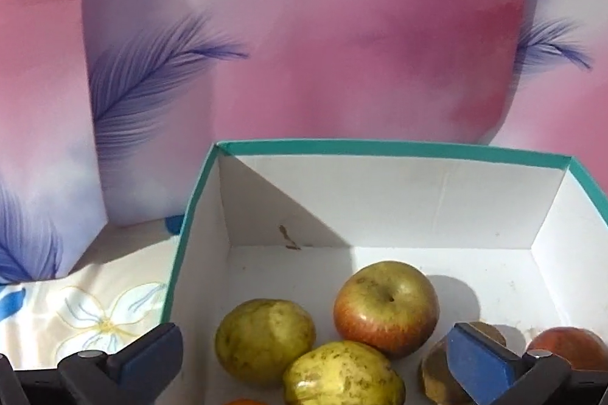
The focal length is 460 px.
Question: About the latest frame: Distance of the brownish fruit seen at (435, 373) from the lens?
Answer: ~26.1 centimeters

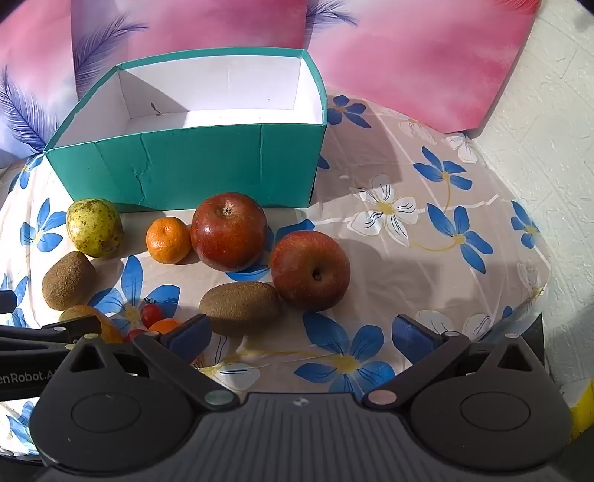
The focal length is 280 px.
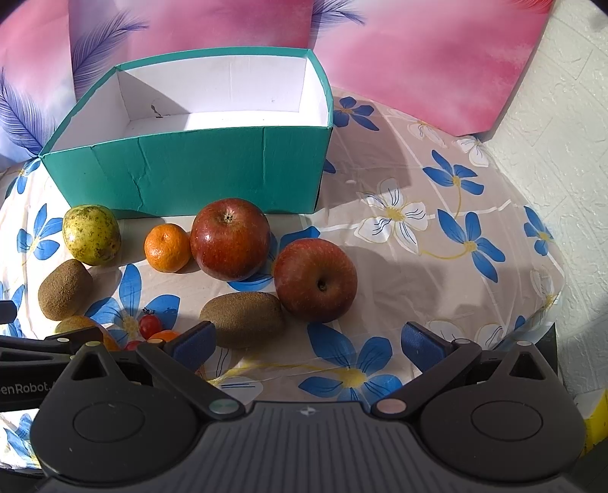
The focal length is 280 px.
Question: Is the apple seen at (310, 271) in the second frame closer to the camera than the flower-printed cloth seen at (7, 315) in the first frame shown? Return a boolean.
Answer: true

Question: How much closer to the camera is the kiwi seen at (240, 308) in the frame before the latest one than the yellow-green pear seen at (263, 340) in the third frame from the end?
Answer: 5.2 centimeters

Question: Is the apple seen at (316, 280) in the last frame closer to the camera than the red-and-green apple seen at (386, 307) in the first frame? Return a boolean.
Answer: true

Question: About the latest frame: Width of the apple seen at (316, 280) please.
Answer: ~6.4 centimeters

